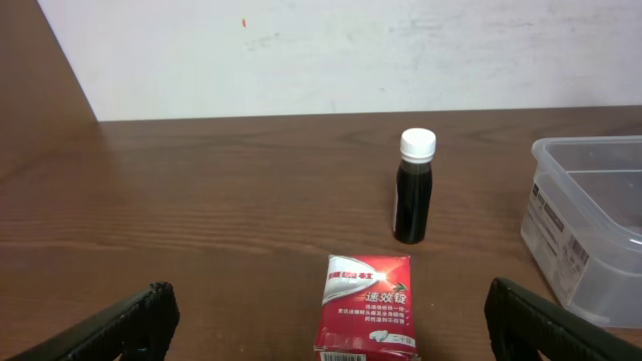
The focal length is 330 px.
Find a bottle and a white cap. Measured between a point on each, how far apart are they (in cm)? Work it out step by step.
Bottle: pixel (413, 192), depth ≈ 29.8 cm
White cap: pixel (417, 138), depth ≈ 27.4 cm
Difference across the image ≈ 4.6 cm
Depth difference = 29.8 - 27.4 = 2.4 cm
Straight-line distance = sqrt(difference across the image^2 + depth difference^2) = sqrt(4.6^2 + 2.4^2) = 5.2 cm
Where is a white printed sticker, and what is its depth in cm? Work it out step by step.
Pixel: (560, 255)
Opposite edges: (529, 201), (577, 283)
Size in pixels = sqrt((577 - 529)^2 + (283 - 201)^2) = 95 px
Physical size ≈ 7.9 cm
Depth = focal length * physical size / size in pixels = 330 * 7.9 / 95 = 27.4 cm
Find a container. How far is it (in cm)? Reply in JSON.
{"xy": [583, 220], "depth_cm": 23.0}
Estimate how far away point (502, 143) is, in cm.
47.5
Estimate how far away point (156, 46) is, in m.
0.554
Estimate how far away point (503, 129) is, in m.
0.509
